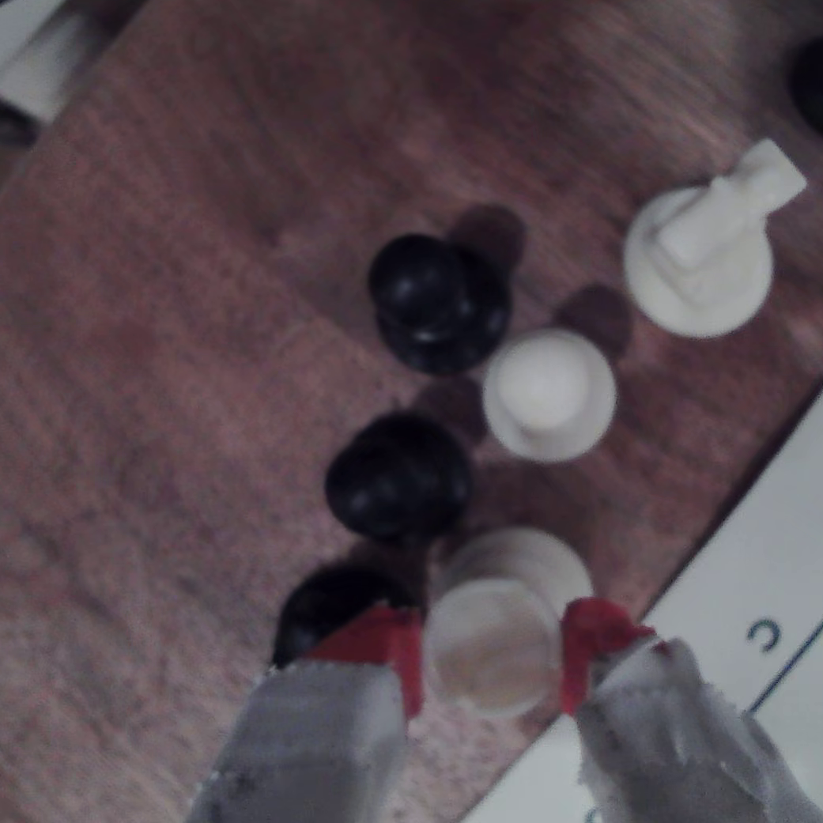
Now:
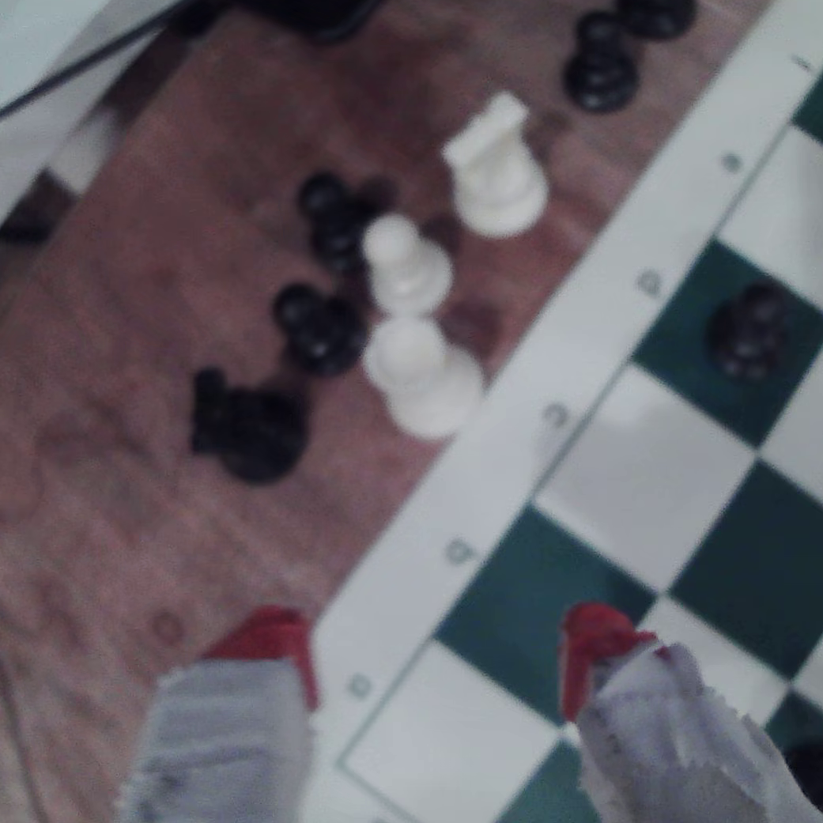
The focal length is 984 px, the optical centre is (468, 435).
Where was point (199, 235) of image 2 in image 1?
[189, 276]
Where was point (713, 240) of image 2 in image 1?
out of view
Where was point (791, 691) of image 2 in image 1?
out of view
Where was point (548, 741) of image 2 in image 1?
out of view
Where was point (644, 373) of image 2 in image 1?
out of view
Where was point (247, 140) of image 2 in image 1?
[272, 116]
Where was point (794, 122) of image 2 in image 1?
out of view
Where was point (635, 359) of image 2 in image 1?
out of view
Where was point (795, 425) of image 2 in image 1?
out of view
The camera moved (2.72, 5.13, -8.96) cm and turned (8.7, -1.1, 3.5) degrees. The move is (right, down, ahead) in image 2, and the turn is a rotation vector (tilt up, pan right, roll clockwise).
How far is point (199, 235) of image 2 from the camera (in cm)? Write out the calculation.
Match in image 1: (189, 276)
Lens distortion: too large to triangulate
Depth ~ 23.8 cm
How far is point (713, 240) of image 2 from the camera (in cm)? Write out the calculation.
Match in image 1: out of view, so can't triangulate
Depth ~ 22.0 cm
